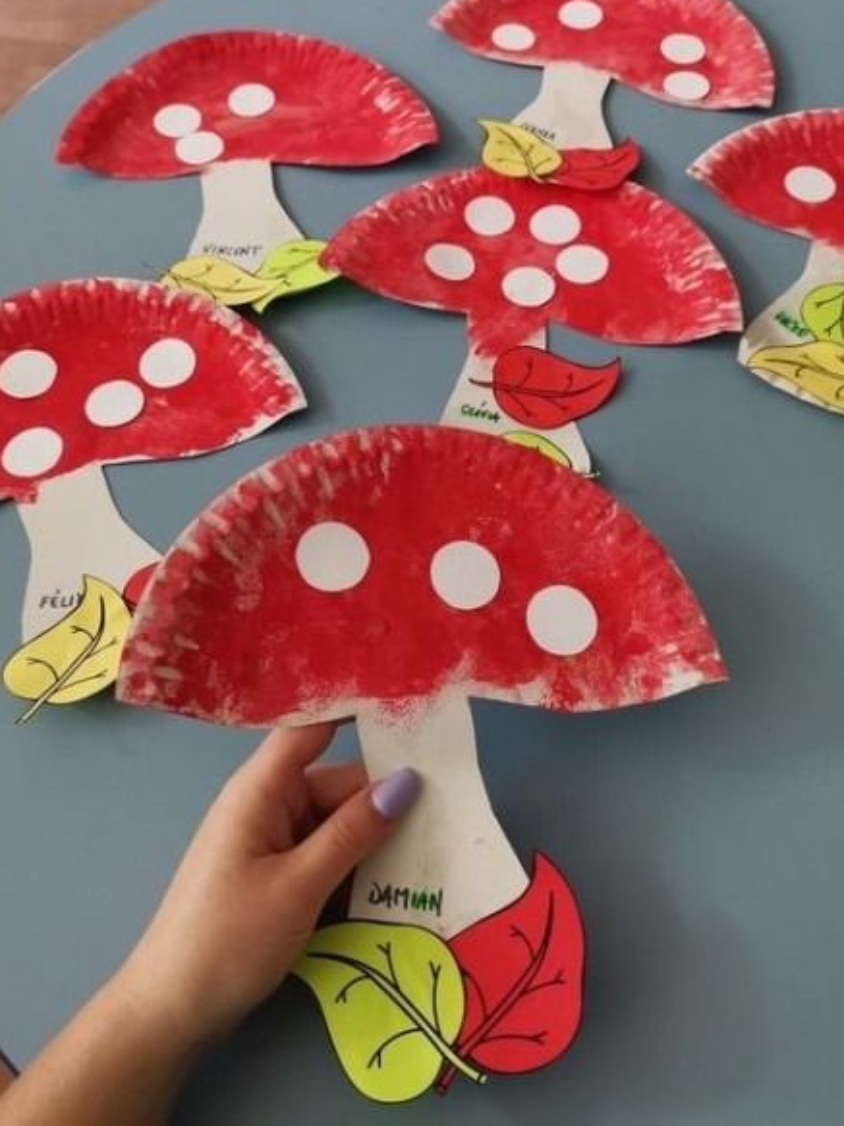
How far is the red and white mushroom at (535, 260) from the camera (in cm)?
83.1
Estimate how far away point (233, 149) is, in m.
0.919
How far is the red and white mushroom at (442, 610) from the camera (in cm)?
64.4
